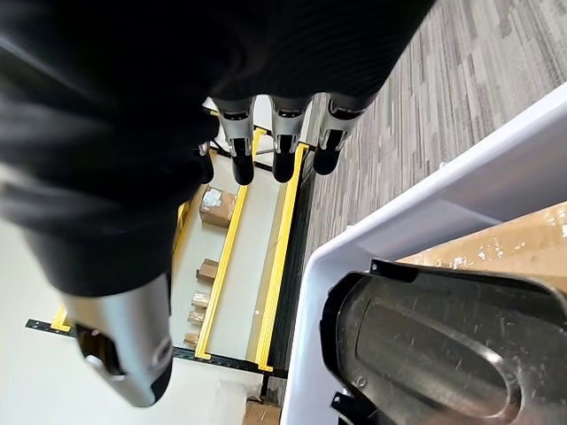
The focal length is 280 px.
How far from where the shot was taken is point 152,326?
0.234ft

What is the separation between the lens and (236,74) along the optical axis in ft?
0.197

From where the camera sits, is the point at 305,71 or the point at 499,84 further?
the point at 499,84

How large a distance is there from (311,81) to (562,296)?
14.0cm

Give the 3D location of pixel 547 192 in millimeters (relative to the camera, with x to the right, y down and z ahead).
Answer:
(146, -18, 146)

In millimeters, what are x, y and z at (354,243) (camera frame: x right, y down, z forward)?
(94, 19, 307)

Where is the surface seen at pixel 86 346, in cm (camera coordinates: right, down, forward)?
(-4.4, 2.9, 6.8)

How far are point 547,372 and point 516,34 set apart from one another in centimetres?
86.0

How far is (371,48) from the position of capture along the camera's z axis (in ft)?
0.200

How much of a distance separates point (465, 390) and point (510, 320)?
45mm

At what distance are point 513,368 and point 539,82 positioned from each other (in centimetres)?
70.3

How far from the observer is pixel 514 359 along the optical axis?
0.423 feet

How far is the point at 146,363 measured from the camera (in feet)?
0.249

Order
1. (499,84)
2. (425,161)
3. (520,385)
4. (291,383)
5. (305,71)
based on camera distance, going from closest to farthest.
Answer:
(305,71) → (520,385) → (291,383) → (499,84) → (425,161)

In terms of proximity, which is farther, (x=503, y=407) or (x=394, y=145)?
(x=394, y=145)

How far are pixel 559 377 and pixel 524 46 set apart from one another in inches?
31.87

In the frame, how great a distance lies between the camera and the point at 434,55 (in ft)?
3.034

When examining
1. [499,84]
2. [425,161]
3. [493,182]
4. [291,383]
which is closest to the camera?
[493,182]

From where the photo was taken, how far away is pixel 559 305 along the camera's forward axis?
4.65 inches

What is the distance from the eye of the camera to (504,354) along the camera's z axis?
0.134 m

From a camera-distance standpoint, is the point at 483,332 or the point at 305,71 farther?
the point at 483,332

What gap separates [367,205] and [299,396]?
86.6cm

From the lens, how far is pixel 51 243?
0.162 feet
